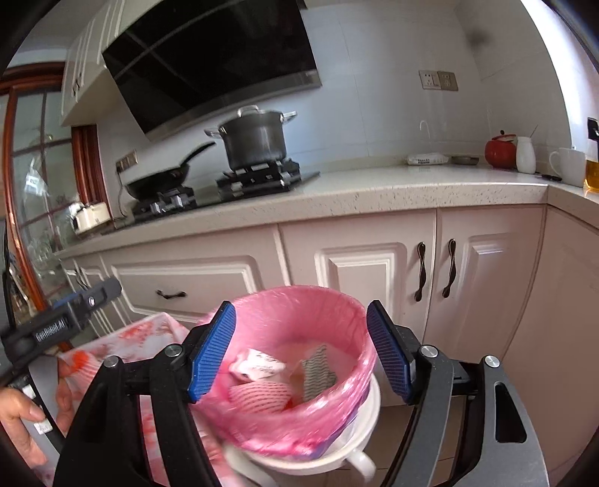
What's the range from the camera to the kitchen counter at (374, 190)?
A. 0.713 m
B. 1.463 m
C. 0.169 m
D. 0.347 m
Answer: D.
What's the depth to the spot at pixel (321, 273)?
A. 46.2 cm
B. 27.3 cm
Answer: A.
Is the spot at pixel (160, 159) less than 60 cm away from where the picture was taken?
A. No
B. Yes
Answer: A.
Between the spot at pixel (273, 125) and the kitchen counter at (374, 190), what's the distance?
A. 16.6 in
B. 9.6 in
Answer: A.
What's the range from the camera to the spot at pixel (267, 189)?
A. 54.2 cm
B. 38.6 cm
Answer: A.
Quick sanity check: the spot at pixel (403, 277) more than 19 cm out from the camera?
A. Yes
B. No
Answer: A.
